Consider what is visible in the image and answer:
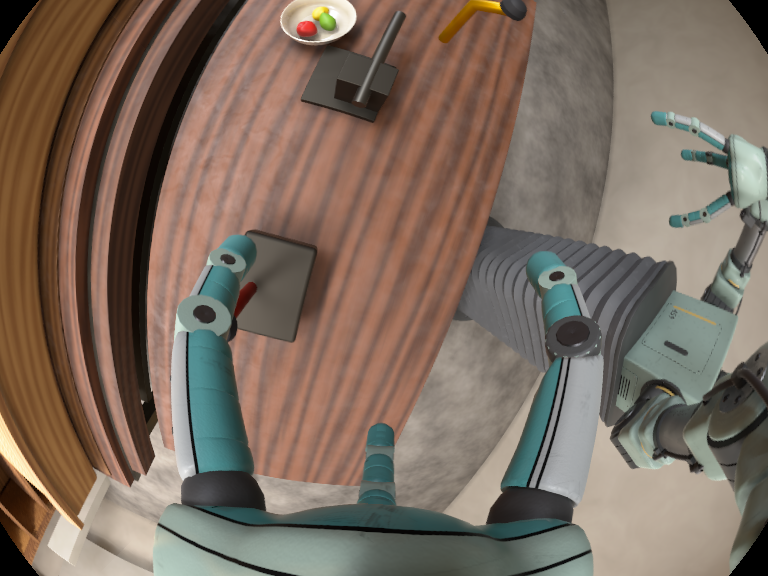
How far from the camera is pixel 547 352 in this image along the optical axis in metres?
0.07

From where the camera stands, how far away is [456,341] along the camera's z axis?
5.454 feet

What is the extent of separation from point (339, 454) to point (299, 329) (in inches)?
16.16

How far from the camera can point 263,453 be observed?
0.61m

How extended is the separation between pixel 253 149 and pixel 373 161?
0.23 meters

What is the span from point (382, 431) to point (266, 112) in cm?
54.3

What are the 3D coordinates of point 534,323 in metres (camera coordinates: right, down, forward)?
(0.410, 0.097, 0.655)

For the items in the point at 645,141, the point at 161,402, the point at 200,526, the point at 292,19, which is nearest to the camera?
the point at 200,526

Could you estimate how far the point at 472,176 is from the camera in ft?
1.75

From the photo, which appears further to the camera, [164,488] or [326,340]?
[164,488]

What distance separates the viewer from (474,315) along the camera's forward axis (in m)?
1.11

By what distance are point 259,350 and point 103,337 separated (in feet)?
2.06

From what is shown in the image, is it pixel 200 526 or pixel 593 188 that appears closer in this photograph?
pixel 200 526

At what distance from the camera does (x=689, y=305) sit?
1.063 feet

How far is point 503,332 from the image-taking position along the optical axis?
34.89 inches

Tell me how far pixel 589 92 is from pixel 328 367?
8.968ft

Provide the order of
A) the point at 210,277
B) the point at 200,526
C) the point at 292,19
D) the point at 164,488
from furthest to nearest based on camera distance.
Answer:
the point at 164,488 → the point at 292,19 → the point at 210,277 → the point at 200,526

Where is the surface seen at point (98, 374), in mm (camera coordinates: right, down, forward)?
(-1010, 306, 536)

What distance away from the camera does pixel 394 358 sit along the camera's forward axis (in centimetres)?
61.0

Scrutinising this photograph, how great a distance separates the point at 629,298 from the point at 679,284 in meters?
1.51

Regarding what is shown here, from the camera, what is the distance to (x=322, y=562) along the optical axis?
0.02 m

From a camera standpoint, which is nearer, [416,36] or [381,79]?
[381,79]

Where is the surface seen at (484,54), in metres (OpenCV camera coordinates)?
(0.243, -0.566, 0.451)
